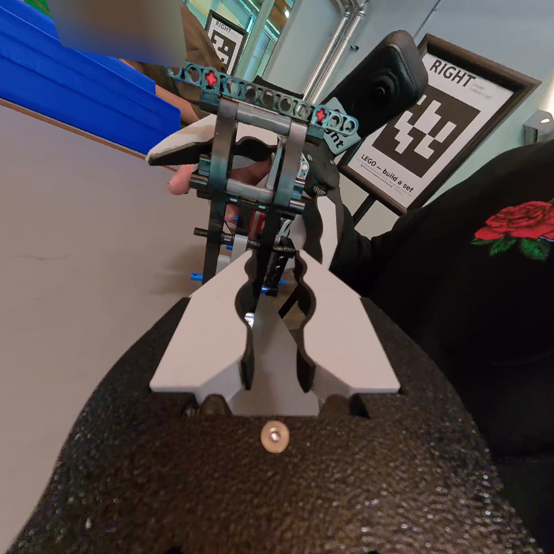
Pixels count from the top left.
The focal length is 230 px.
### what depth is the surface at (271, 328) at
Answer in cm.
26.3

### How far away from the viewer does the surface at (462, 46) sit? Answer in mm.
2196

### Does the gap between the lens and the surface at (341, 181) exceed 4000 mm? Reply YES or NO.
NO.

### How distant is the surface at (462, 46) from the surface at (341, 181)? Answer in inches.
60.7

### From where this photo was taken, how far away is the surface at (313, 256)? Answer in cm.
16.4

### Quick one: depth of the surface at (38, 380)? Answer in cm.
12.7

